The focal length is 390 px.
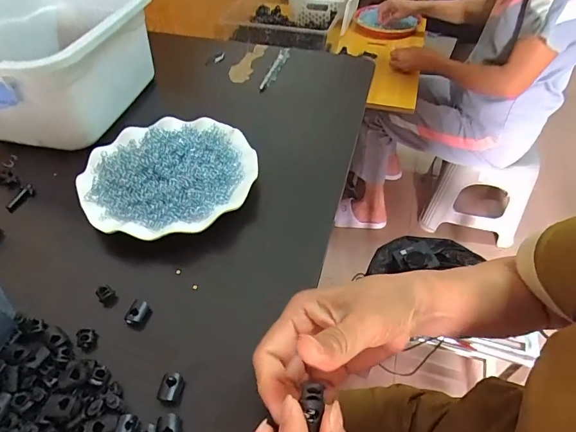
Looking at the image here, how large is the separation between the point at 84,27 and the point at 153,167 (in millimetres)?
320

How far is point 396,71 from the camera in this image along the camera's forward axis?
1.03 m

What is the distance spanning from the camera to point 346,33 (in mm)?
1158

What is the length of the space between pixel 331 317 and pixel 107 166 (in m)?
0.29

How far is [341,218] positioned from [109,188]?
983 mm

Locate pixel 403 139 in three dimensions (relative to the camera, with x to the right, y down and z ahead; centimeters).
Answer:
(32.9, -21.8, 112.6)

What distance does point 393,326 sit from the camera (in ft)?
0.81

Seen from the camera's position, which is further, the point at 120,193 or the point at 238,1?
the point at 238,1

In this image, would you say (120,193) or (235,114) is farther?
(235,114)

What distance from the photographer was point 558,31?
749mm

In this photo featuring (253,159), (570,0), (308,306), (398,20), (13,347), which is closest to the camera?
(308,306)

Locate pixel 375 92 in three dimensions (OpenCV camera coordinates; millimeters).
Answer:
(239, -339, 1081)

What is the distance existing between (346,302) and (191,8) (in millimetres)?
975

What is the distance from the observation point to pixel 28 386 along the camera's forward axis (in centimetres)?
28.4

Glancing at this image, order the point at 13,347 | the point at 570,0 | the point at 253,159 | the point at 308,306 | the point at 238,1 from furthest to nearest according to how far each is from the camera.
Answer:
1. the point at 238,1
2. the point at 570,0
3. the point at 253,159
4. the point at 13,347
5. the point at 308,306

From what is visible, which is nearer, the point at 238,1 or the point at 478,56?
the point at 478,56

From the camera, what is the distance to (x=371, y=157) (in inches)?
46.58

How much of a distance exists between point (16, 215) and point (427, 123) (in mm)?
975

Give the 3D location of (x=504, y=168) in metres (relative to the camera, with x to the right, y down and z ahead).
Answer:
(0.590, -0.129, 1.073)

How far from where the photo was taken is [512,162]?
1.06 meters

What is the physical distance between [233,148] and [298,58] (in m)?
0.28

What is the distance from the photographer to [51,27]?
1.834 feet

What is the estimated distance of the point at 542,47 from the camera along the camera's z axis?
779mm
